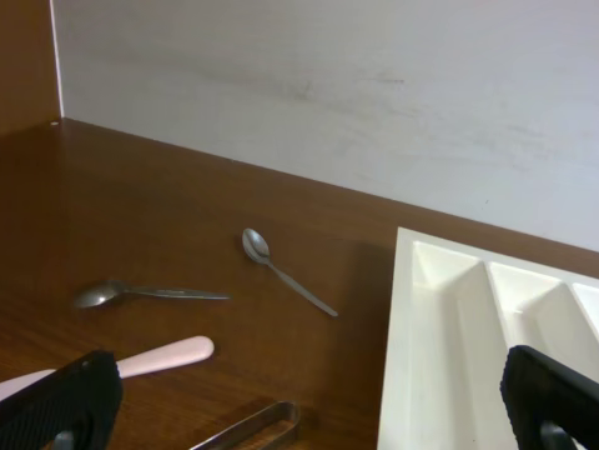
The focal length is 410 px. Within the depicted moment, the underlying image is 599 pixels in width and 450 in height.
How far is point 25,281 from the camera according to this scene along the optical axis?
13.90 inches

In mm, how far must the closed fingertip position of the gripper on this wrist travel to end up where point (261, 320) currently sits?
265

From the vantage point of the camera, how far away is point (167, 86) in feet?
2.063

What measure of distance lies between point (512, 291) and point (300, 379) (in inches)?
9.70

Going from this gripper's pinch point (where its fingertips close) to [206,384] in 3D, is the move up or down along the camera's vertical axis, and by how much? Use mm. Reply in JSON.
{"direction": "down", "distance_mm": 80}

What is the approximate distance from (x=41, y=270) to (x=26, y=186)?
174mm

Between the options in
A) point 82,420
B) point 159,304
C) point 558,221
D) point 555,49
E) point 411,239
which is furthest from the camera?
point 558,221

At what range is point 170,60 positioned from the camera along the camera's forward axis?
2.004 ft

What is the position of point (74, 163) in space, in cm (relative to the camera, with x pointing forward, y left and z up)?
(56.0, 30.5, 8.4)

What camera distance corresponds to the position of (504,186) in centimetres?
56.9

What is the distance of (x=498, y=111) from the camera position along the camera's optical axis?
0.530m

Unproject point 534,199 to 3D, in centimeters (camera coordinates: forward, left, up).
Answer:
(56.6, -33.8, 3.7)

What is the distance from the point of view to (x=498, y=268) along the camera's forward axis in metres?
0.403

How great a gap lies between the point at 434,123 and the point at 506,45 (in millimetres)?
125

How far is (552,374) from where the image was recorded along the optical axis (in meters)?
0.075

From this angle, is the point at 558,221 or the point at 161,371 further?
the point at 558,221

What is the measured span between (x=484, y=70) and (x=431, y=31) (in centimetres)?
8.6

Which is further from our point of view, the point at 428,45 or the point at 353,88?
the point at 353,88

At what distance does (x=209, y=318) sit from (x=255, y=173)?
0.319 metres

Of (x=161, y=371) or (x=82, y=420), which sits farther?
(x=161, y=371)

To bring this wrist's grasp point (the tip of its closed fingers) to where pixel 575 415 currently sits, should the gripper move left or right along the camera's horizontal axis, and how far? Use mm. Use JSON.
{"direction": "right", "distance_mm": 46}

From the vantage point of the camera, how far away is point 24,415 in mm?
67

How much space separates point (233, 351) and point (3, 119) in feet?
1.712

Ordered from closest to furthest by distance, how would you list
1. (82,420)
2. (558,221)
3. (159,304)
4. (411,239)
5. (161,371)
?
(82,420) < (161,371) < (159,304) < (411,239) < (558,221)

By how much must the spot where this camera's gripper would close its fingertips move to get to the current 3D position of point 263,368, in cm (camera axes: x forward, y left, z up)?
(21.5, 3.0, -7.5)

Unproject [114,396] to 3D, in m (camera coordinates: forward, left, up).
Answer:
(0.095, 0.043, -0.040)

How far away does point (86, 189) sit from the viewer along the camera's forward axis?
1.655ft
